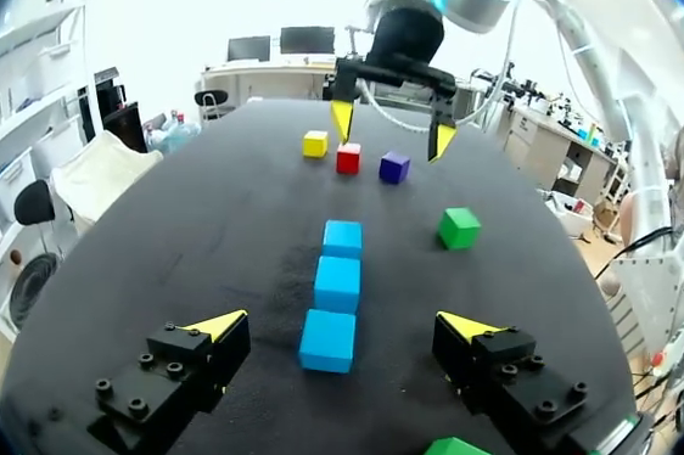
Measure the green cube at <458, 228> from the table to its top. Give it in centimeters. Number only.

3.1

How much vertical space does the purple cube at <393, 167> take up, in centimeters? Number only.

3.2

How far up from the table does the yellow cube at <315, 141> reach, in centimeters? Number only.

3.2

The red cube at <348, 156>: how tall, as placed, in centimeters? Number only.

3.2

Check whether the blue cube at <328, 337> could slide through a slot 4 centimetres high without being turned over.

Yes

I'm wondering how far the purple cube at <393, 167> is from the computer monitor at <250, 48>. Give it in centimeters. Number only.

311.9

